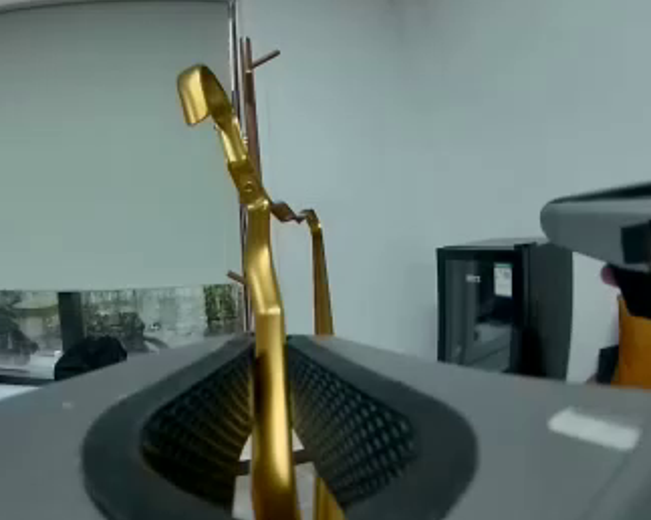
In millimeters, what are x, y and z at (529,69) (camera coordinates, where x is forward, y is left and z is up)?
(1086, -935, 756)

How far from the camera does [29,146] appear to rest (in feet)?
3.287

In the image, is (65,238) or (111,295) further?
(111,295)

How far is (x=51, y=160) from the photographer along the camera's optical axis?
3.496 feet

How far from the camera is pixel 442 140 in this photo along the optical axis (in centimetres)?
158.7

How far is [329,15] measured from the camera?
1368 mm

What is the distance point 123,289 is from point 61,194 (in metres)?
0.577

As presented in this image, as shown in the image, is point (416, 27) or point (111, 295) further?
point (416, 27)

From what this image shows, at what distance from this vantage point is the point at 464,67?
1.347 metres

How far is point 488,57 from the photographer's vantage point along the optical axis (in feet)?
4.006

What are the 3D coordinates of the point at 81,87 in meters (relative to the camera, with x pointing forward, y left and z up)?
(1.061, 1.231, 0.837)

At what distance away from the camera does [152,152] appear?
126.7 cm

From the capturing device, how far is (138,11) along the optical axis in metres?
1.097

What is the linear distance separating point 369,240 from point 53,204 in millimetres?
1611

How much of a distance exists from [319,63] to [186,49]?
0.740 m

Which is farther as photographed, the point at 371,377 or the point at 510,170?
the point at 510,170

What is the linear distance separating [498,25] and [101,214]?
2135mm
